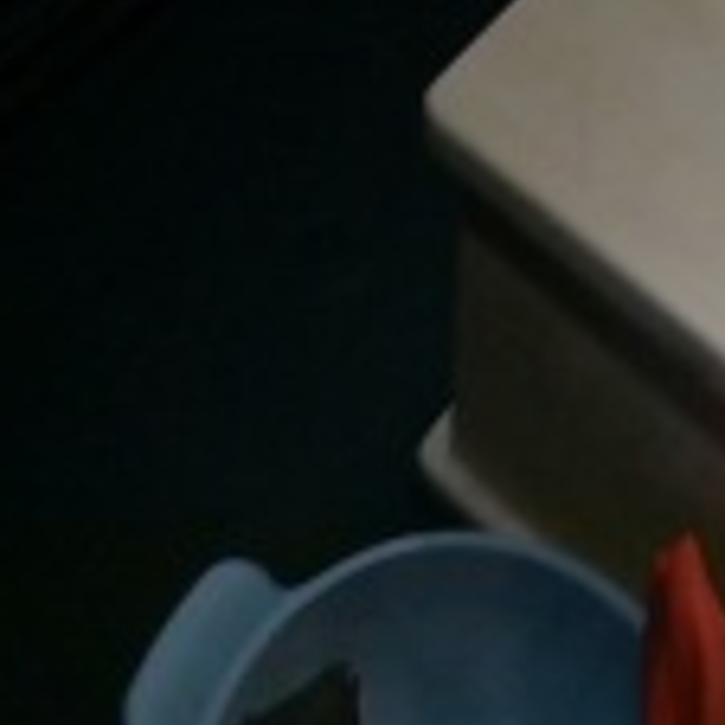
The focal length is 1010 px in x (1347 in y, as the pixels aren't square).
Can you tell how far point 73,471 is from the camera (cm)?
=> 29.8 cm
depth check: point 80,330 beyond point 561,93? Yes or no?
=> yes
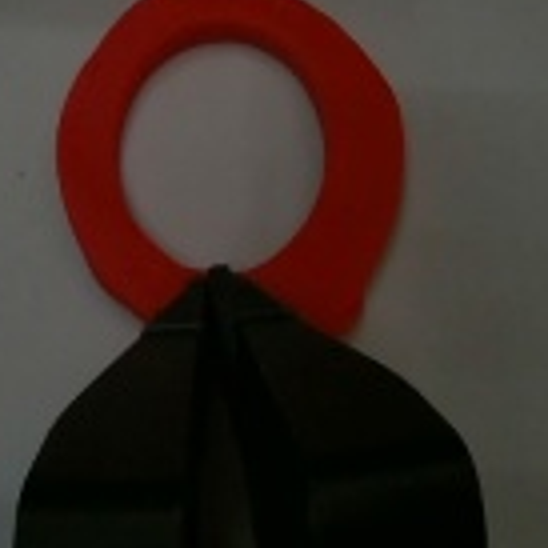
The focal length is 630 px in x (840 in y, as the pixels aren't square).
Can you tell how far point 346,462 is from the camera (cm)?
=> 7.8 cm
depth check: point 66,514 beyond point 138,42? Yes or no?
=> no
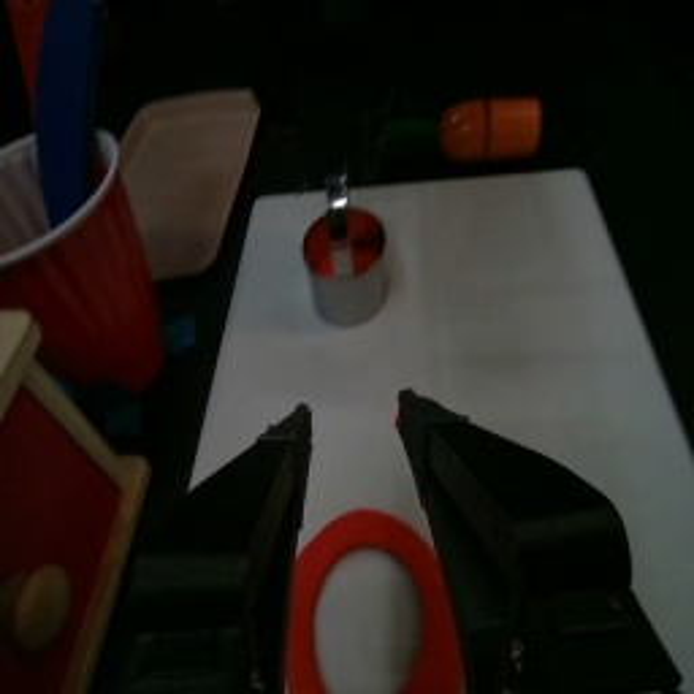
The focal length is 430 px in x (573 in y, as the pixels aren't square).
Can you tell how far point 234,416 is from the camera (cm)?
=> 25.9 cm
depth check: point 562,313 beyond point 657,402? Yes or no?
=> yes
